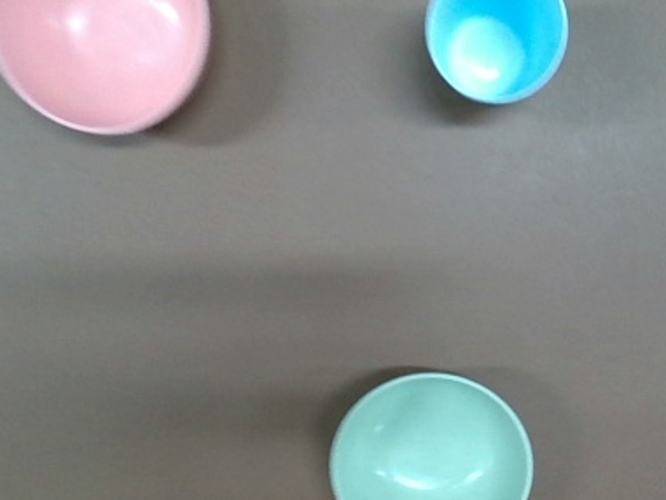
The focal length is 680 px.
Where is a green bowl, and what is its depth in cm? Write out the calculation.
Position in the image: (430, 453)
Edges: (331, 466), (532, 466)
Size in the image = 532 - 331 = 201 px
Actual size ≈ 14.0 cm
Distance = focal length · actual size / size in the image = 680 · 14.0 / 201 = 47.4 cm
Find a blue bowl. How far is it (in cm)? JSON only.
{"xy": [495, 21], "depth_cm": 43.7}
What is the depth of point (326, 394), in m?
0.503
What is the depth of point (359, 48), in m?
0.448
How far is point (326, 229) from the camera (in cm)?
47.6
